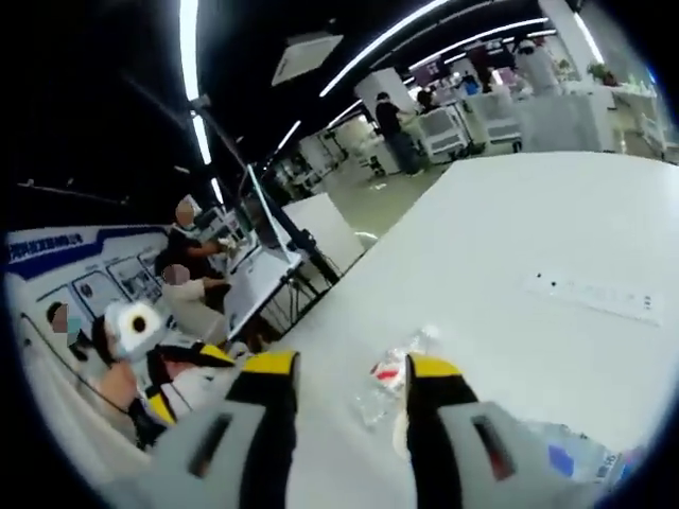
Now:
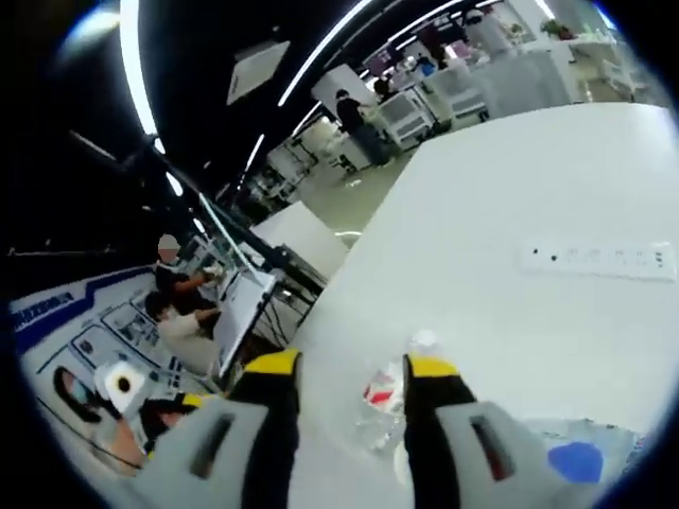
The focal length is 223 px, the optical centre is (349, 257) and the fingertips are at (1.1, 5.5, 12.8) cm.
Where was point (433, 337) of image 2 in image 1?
[437, 331]
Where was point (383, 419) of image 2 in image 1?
[383, 398]
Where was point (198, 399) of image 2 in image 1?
[218, 351]
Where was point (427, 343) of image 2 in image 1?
[432, 335]
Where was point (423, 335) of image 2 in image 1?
[429, 329]
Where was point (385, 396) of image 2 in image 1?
[391, 374]
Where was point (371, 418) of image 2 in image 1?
[371, 398]
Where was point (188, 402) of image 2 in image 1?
[207, 352]
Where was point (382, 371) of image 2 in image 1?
[389, 353]
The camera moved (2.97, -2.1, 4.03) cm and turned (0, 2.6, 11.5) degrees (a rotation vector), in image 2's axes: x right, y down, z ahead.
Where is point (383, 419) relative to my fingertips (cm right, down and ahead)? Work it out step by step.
In image 1: (383, 398)
Lens distortion: too large to triangulate
Depth by eye ≈ 21.2 cm
Right of the camera ≈ 4.1 cm
Down from the camera ≈ 19.4 cm
Offset = (right, down, depth) - fingertips = (4.1, 19.4, 21.2) - (1.1, 5.5, 12.8) = (3.0, 13.9, 8.4) cm
Is that point where the fingertips would close? no
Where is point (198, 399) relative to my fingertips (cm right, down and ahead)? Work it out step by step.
In image 1: (218, 351)
Lens distortion: too large to triangulate
Depth by eye ≈ 17.8 cm
Right of the camera ≈ -17.9 cm
Down from the camera ≈ 17.0 cm
Offset = (right, down, depth) - fingertips = (-17.9, 17.0, 17.8) - (1.1, 5.5, 12.8) = (-19.0, 11.5, 5.0) cm
Is that point where the fingertips would close? no
